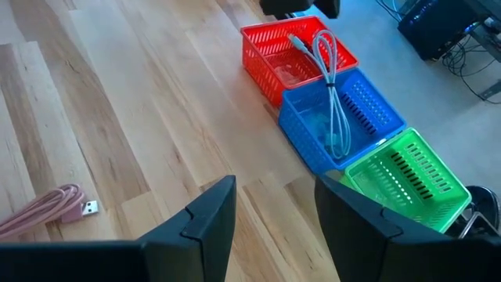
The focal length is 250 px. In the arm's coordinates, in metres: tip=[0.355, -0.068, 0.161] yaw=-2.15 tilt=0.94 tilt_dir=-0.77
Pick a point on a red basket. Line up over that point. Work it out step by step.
Red basket: pixel (275, 58)
Spot straight below the gripper: (223, 249)
Offset right in the image ~ 0.064 m
Offset up in the image ~ 0.289 m
Image right, in the arm's axes = (cos(yaw), sin(yaw)) = (cos(-2.15), sin(-2.15)) = (-0.547, -0.837)
Image up, in the arm's axes = (-sin(yaw), cos(yaw)) = (0.837, -0.547)
Move = offset right * image right + offset up * image up = 0.064 * (-0.547, -0.837) + 0.289 * (0.837, -0.547) = (0.207, -0.212) m
New position = tip + move = (0.355, -0.068) + (0.207, -0.212) = (0.562, -0.280) m
Length of the move = sqrt(0.207**2 + (-0.212)**2) = 0.296 m
Lined up already (within 0.02 m)? 0.296 >= 0.02, so no
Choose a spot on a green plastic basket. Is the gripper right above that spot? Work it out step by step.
Green plastic basket: pixel (401, 175)
Spot straight below the gripper: (223, 249)
Offset right in the image ~ 0.254 m
Offset up in the image ~ 0.110 m
Image right, in the arm's axes = (cos(yaw), sin(yaw)) = (cos(-2.15), sin(-2.15)) = (-0.547, -0.837)
Image up, in the arm's axes = (-sin(yaw), cos(yaw)) = (0.837, -0.547)
Move = offset right * image right + offset up * image up = 0.254 * (-0.547, -0.837) + 0.110 * (0.837, -0.547) = (-0.047, -0.273) m
New position = tip + move = (0.355, -0.068) + (-0.047, -0.273) = (0.308, -0.341) m
Length of the move = sqrt((-0.047)**2 + (-0.273)**2) = 0.277 m
Lined up (within 0.02 m)? 0.277 >= 0.02, so no
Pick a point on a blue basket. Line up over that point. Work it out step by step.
Blue basket: pixel (376, 122)
Spot straight below the gripper: (223, 249)
Offset right in the image ~ 0.211 m
Offset up in the image ~ 0.178 m
Image right, in the arm's axes = (cos(yaw), sin(yaw)) = (cos(-2.15), sin(-2.15)) = (-0.547, -0.837)
Image up, in the arm's axes = (-sin(yaw), cos(yaw)) = (0.837, -0.547)
Move = offset right * image right + offset up * image up = 0.211 * (-0.547, -0.837) + 0.178 * (0.837, -0.547) = (0.034, -0.274) m
New position = tip + move = (0.355, -0.068) + (0.034, -0.274) = (0.389, -0.342) m
Length of the move = sqrt(0.034**2 + (-0.274)**2) = 0.276 m
Lined up already (within 0.02 m)? 0.276 >= 0.02, so no
